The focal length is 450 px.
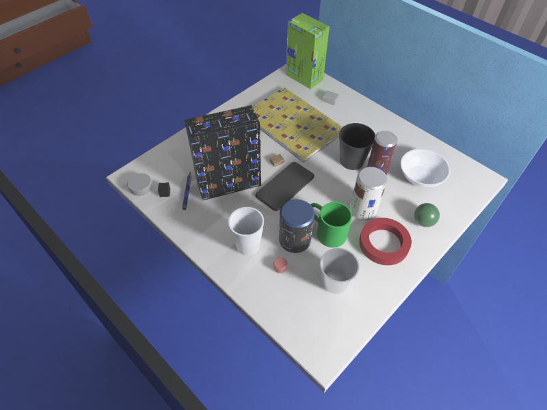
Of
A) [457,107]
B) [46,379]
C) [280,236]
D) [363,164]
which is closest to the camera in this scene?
[280,236]

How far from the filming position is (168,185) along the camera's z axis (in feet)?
3.582

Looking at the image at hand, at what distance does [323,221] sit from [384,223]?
16.2 centimetres

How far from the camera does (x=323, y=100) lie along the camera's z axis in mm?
1313

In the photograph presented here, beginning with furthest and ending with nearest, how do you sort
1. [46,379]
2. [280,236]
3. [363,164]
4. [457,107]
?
[46,379] > [457,107] > [363,164] > [280,236]

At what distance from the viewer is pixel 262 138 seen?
1225 mm

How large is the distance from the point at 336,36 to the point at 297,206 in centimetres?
73.2

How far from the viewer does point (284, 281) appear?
0.966 meters

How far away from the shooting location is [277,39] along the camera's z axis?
108.97 inches

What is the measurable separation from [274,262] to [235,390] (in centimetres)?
76.9

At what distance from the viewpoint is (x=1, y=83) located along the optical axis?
246.6cm

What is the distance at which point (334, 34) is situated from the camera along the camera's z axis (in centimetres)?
142.3

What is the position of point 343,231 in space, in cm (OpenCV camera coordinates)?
(15.2, 5.7, 97.0)

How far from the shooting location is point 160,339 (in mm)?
1635

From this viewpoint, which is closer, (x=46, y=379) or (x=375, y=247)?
(x=375, y=247)

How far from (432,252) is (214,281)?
0.493 metres

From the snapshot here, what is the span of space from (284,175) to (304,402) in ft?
2.735

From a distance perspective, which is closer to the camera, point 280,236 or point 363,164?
point 280,236

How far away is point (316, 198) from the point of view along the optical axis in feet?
3.615

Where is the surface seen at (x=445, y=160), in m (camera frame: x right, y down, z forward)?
(0.433, -0.111, 1.127)

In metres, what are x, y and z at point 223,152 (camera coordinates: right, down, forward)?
(-0.111, -0.115, 0.988)

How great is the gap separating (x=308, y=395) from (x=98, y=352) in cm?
76.2
